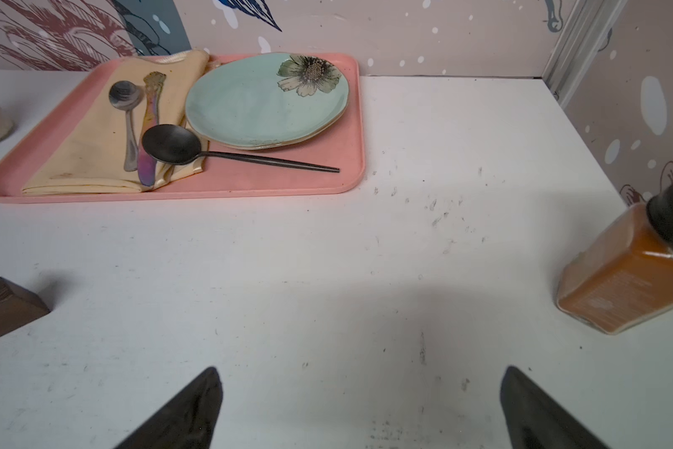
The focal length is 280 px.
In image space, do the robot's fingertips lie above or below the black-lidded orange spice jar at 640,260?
below
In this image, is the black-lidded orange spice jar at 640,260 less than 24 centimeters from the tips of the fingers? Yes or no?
yes
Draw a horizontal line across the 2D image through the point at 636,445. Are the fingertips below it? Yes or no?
no
